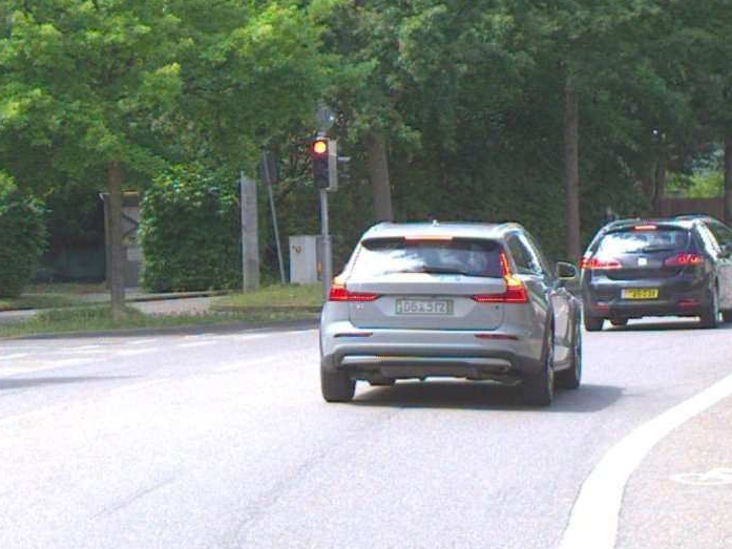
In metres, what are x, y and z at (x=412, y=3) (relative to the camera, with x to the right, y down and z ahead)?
(0.91, -5.31, 71.20)

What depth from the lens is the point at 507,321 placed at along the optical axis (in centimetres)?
2836

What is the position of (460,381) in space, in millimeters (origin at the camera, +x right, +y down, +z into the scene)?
(756, 854, 28857)

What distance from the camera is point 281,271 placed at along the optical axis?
7249 cm

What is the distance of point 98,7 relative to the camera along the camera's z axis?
5842 cm

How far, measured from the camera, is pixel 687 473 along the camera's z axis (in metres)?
22.7

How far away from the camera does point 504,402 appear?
2989cm

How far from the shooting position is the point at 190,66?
60.3 meters

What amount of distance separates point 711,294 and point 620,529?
28228 mm

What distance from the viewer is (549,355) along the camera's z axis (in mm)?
28459

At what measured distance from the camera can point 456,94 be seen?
77.9m

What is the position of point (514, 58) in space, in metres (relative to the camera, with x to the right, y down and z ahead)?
(3.16, -4.60, 77.42)

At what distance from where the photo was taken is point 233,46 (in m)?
60.2

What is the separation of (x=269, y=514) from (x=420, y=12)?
5121cm
